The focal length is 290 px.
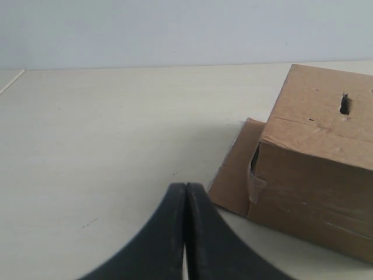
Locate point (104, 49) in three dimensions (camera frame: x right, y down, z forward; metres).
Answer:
(-0.180, -0.174, 0.644)

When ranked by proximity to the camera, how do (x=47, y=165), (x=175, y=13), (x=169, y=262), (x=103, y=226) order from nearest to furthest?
1. (x=169, y=262)
2. (x=103, y=226)
3. (x=47, y=165)
4. (x=175, y=13)

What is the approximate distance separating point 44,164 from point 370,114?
0.41 metres

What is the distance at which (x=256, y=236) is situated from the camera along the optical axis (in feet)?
1.00

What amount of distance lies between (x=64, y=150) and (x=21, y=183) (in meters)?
0.07

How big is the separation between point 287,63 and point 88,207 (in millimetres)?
535

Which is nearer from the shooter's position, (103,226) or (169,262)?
(169,262)

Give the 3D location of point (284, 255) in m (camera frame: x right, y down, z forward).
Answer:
(0.098, 0.127, 0.288)

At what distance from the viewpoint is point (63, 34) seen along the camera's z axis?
0.62 meters

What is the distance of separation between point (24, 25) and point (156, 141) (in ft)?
1.34

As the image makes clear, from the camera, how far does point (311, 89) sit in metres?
0.34

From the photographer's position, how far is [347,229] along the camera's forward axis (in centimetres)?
27.6

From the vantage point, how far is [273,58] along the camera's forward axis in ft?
2.18

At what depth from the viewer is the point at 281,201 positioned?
0.29 metres

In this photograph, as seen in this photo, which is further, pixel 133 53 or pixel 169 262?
pixel 133 53

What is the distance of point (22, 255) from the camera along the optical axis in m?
0.29

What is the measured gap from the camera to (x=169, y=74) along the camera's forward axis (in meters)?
0.64

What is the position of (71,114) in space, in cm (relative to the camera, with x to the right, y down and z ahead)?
(-20.3, -2.2, 51.2)

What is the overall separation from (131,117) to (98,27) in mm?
241

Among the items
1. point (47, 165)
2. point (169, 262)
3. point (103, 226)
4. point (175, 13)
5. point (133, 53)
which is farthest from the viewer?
point (133, 53)

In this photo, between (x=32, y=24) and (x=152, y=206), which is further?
(x=32, y=24)

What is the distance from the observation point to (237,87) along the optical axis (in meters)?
0.58

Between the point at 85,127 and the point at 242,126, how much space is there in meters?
0.26
